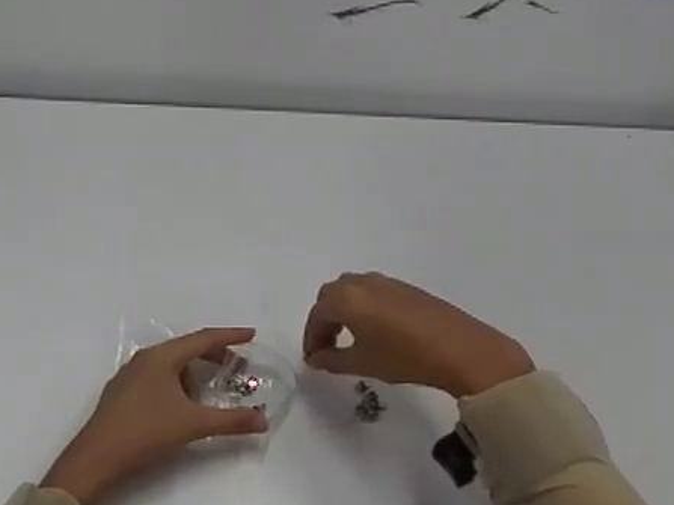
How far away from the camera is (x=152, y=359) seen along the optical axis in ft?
1.738

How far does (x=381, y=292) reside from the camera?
1.689 feet

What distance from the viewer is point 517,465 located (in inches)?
17.95

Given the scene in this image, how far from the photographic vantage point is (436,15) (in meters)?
0.770

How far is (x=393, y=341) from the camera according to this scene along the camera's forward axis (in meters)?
0.493

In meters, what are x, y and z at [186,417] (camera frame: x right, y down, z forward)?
(-0.098, 0.108, 0.513)

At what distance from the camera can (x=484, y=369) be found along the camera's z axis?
0.472 metres

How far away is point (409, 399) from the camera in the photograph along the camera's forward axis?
609 millimetres

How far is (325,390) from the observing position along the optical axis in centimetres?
60.0

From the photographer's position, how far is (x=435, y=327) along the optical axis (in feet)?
1.616
